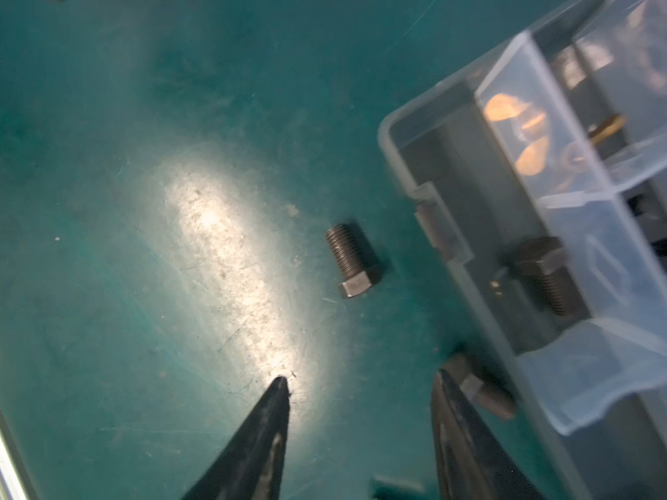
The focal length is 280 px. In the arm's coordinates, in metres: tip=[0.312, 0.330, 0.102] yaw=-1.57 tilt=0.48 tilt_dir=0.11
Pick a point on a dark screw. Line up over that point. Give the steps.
Dark screw: at (356, 283)
Spot straight below the gripper: (364, 329)
Offset right in the image: about -0.004 m
Offset up in the image: about 0.030 m
Image right, in the arm's axes = (cos(yaw), sin(yaw)) = (cos(-1.57), sin(-1.57)) = (0.001, -1.000)
Image up, in the arm's axes = (-sin(yaw), cos(yaw)) = (1.000, 0.001)
Move = offset right * image right + offset up * image up = -0.004 * (0.001, -1.000) + 0.030 * (1.000, 0.001) = (0.030, 0.004) m
Goal = tip + move = (0.312, 0.330) + (0.030, 0.004) = (0.342, 0.334) m
Length of the move = sqrt(0.030^2 + 0.004^2) = 0.030 m
Lined up already (within 0.02 m)? 0.030 >= 0.02, so no
